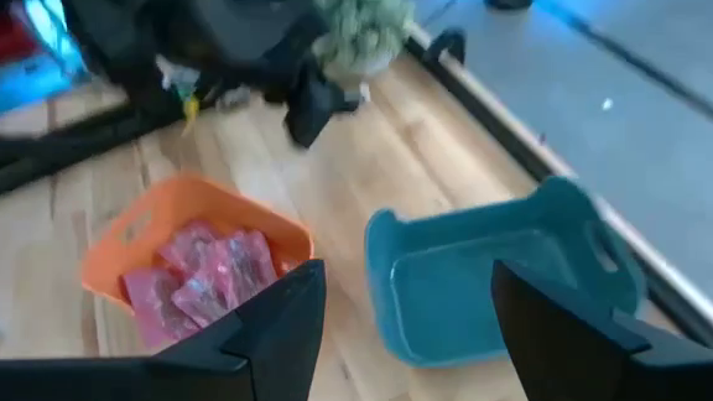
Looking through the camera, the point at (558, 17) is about 196.1 centimeters away.
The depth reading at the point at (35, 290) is 46.8 centimeters.
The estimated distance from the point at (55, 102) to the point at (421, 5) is 195.9 centimeters.
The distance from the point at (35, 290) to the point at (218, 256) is 23.2 centimeters.
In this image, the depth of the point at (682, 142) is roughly 144.6 centimeters.
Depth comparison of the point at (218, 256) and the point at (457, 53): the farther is the point at (457, 53).
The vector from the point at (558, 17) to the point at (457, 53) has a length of 177.3 centimeters.
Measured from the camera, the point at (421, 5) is 218.6 centimeters away.
